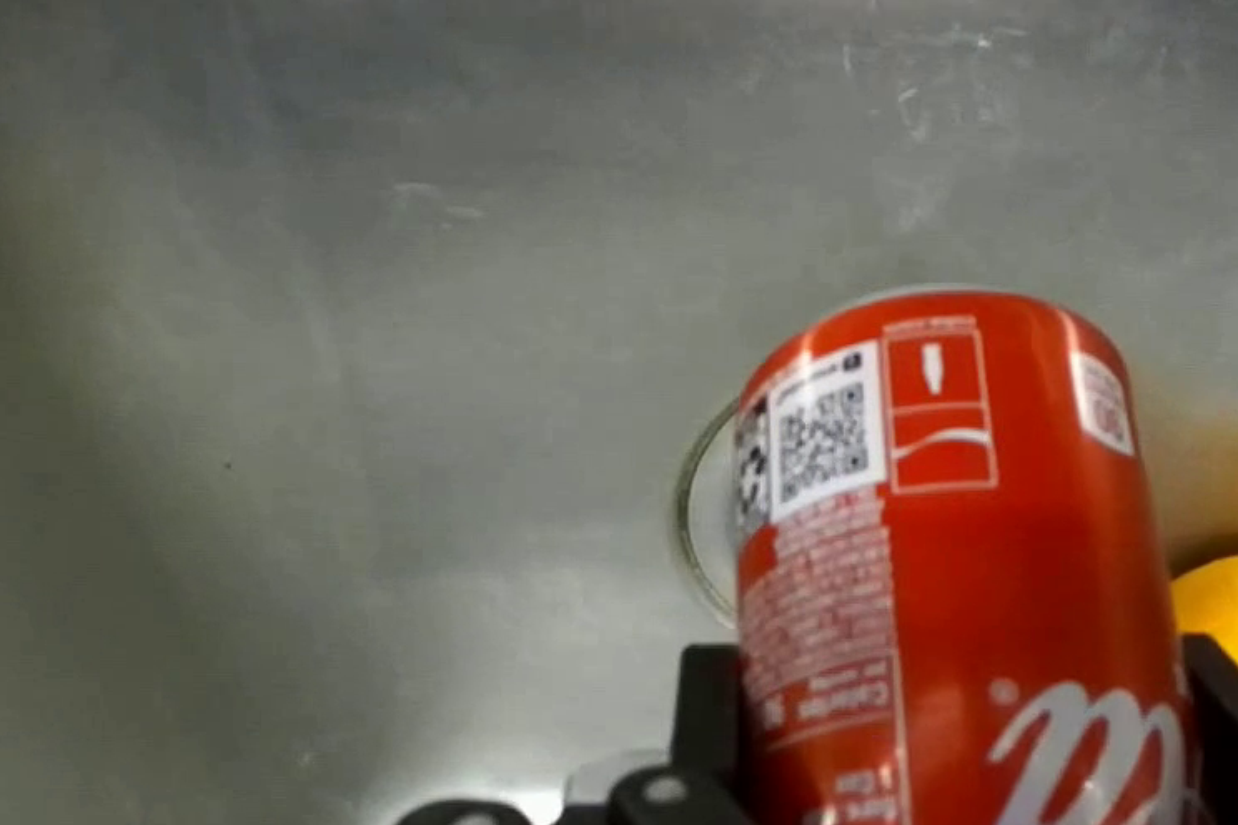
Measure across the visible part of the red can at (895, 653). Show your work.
Physical span ≈ 5.1 cm
Edge pixels: (742, 679), (1170, 608)
Span in pixels = sqrt((1170 - 742)^2 + (679 - 608)^2) = 434 px
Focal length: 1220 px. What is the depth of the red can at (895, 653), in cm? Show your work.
Distance = focal length * physical span / span in pixels = 1220 * 5.1 / 434 = 14.3 cm
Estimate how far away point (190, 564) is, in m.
0.289
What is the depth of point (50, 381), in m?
0.236
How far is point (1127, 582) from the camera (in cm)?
14.0
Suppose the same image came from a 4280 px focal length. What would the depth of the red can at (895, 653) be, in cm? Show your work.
Distance = focal length * physical span / span in pixels = 4280 * 5.1 / 434 = 50.3 cm
